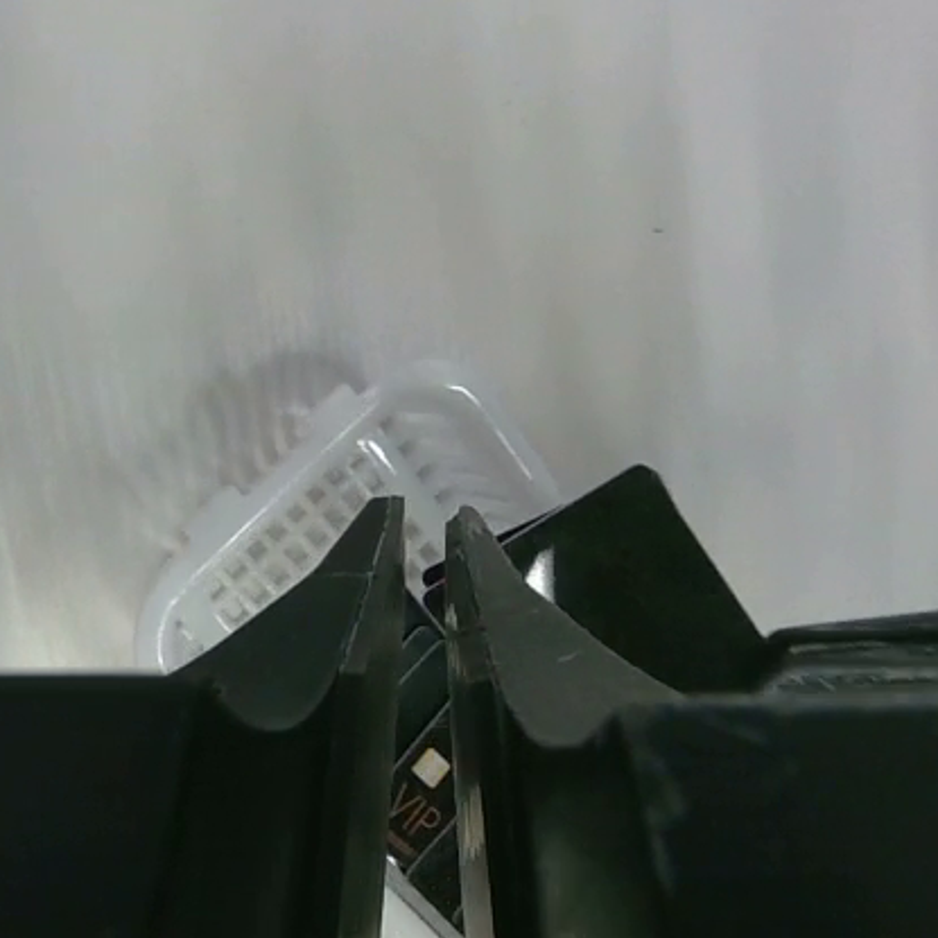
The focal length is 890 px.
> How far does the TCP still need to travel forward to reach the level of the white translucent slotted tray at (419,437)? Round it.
8 cm forward.
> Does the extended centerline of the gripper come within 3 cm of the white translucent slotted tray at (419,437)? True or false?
False.
